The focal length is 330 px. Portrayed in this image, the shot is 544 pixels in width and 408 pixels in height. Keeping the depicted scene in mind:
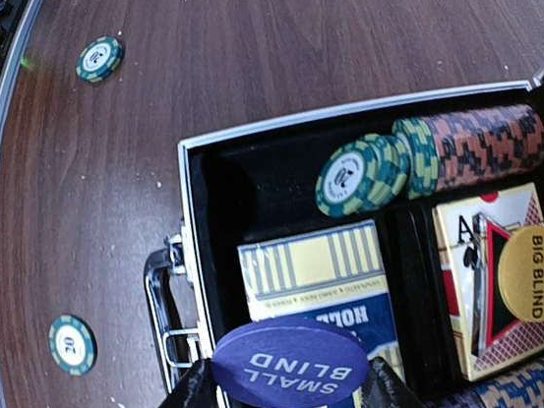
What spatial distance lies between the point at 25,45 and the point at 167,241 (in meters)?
0.282

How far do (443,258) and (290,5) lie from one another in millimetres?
197

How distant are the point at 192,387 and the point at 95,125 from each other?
200 millimetres

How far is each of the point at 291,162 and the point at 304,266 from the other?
2.19 inches

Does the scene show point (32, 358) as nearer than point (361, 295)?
No

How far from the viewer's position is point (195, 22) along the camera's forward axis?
0.220 meters

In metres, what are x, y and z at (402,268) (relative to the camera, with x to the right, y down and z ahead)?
(0.068, 0.034, 0.163)

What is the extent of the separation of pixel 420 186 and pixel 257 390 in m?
0.109

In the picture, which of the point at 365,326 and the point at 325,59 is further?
the point at 325,59

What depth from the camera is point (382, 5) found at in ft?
0.674

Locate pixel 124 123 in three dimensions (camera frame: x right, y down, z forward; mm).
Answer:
(-101, -54, 207)

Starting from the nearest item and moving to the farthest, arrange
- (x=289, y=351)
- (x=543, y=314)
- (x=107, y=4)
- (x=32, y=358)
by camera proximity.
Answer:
(x=289, y=351)
(x=543, y=314)
(x=32, y=358)
(x=107, y=4)

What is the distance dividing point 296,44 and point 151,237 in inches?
6.05

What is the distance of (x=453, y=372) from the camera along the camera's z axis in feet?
0.445

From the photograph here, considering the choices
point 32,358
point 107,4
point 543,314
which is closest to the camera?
point 543,314

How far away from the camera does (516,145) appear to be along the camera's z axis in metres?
0.131

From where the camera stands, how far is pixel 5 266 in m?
0.198

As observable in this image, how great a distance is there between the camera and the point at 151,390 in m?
0.169

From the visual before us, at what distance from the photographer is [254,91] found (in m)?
0.200

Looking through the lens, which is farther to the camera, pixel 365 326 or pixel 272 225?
pixel 272 225

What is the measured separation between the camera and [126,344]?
176 millimetres

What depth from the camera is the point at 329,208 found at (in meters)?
0.159

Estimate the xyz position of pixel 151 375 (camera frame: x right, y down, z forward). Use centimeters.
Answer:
(-7.1, 10.1, 17.1)
